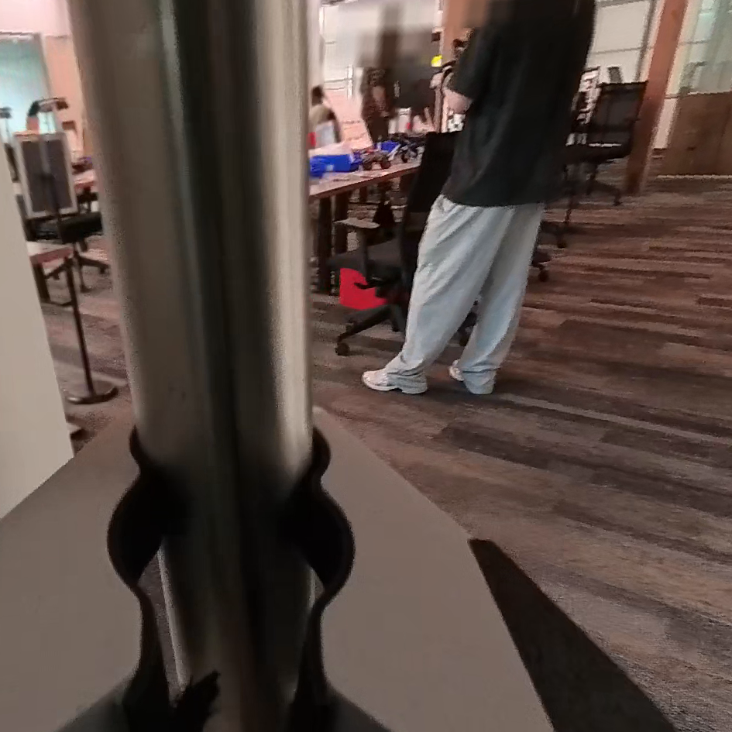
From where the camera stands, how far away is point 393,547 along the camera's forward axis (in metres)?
0.092

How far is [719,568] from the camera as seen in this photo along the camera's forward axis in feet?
5.985

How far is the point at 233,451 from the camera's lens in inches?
3.86

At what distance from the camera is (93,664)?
6.3 cm

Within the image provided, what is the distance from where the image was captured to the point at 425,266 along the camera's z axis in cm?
273.0

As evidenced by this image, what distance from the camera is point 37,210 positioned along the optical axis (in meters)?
2.528

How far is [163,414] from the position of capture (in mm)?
96

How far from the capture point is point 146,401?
9.8cm
